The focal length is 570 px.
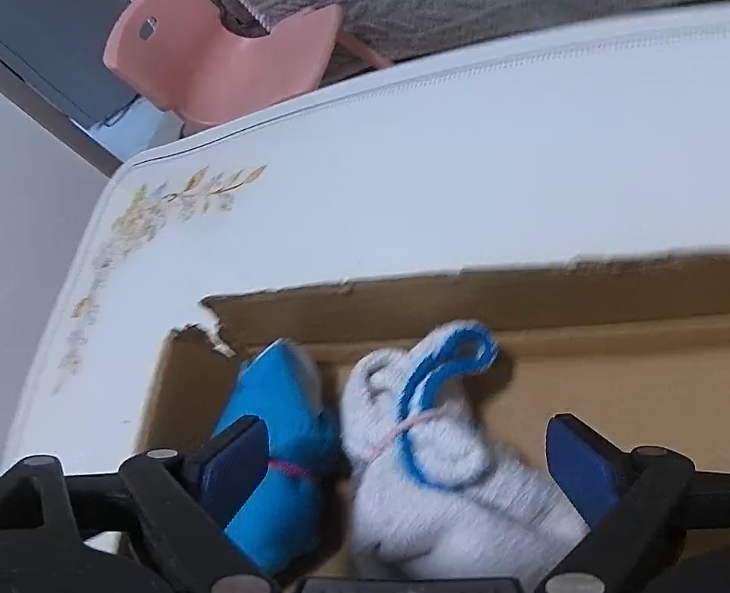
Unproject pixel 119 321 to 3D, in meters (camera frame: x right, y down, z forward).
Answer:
(-0.167, 0.016, 0.360)

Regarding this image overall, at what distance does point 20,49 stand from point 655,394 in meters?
2.137

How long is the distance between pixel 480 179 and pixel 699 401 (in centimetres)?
13.8

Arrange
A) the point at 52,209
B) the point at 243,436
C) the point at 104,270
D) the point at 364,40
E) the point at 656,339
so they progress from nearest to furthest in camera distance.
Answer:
the point at 243,436 → the point at 656,339 → the point at 104,270 → the point at 364,40 → the point at 52,209

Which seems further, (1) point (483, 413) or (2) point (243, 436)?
(1) point (483, 413)

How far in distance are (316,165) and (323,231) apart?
0.049 m

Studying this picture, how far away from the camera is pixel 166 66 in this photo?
32.58 inches

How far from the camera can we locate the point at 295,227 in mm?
301

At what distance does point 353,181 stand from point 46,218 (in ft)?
3.550

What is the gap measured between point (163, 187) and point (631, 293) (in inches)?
13.87

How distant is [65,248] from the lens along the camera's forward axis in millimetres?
1149

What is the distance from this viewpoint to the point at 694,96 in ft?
0.673

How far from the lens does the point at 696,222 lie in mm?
184

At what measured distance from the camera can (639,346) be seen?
0.559ft

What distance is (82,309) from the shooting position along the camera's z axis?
1.306 ft

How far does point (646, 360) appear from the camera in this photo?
0.168m

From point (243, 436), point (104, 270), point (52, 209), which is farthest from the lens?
point (52, 209)

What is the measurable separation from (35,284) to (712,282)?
49.02 inches

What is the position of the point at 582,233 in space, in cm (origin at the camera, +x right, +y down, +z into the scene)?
(8.5, -2.5, 20.9)

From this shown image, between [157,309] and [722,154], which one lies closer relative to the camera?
[722,154]

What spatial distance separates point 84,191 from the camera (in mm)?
1196

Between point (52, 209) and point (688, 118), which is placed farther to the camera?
point (52, 209)

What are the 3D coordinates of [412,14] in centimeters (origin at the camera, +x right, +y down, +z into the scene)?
(7.4, -48.0, 88.0)
